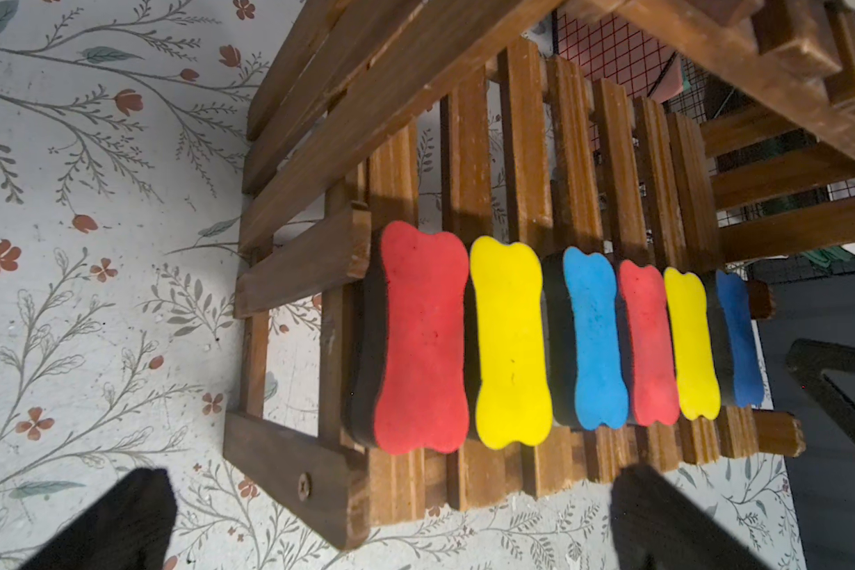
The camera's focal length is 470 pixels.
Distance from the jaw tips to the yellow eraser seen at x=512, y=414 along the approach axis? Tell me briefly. 5.8 cm more.
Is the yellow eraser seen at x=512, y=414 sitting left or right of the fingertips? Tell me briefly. Easy: right.
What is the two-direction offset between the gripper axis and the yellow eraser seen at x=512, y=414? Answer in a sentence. You'd move 4.6 cm right and 4.3 cm down.
